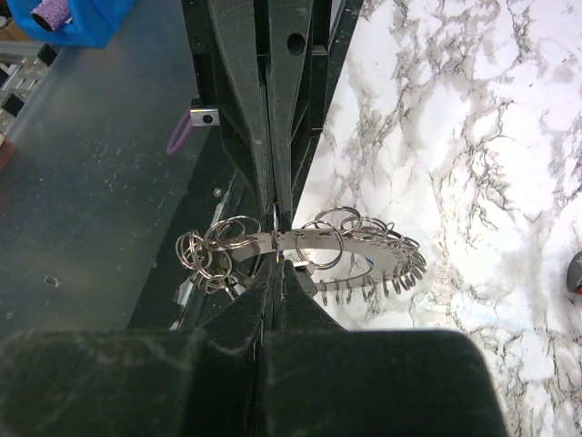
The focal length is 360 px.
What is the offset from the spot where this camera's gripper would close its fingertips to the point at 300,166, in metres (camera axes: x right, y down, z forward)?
(0.010, -0.049, 0.046)

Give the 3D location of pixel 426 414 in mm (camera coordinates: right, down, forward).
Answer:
(11, 16, 29)

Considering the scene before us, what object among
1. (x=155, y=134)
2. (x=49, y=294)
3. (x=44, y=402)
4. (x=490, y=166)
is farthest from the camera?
(x=155, y=134)

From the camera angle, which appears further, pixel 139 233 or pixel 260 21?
pixel 139 233

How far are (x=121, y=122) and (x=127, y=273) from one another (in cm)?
25.2

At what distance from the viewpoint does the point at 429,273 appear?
0.37 meters

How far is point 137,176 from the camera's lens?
50.0 centimetres

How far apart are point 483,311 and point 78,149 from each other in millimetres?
589

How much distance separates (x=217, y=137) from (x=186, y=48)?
20.2cm

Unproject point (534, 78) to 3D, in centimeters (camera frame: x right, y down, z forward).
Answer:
(29.6, -17.4, 43.4)

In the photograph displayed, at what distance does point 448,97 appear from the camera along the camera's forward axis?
0.45 metres

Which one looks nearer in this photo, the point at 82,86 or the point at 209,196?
the point at 209,196

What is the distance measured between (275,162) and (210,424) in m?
0.12

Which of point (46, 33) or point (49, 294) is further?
point (46, 33)

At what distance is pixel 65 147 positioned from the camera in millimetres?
555

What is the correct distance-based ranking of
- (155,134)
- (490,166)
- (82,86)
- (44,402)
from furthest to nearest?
(82,86) > (155,134) > (490,166) > (44,402)

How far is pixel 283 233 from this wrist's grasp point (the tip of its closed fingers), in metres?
0.02

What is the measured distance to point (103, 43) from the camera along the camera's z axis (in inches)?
24.71

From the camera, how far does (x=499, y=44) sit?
466 mm

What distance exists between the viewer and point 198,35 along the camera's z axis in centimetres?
17.4

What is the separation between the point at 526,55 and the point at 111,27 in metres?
0.66

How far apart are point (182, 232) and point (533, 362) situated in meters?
0.39

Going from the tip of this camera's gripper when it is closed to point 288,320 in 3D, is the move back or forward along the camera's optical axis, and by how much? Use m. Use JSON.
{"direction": "back", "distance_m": 0.064}

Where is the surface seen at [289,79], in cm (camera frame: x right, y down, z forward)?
(-0.2, -6.2, 15.6)

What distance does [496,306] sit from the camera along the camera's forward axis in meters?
0.34

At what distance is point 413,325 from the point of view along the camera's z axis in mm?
351

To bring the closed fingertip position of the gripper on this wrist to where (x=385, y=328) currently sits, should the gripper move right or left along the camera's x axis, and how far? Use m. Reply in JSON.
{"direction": "right", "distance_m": 0.098}
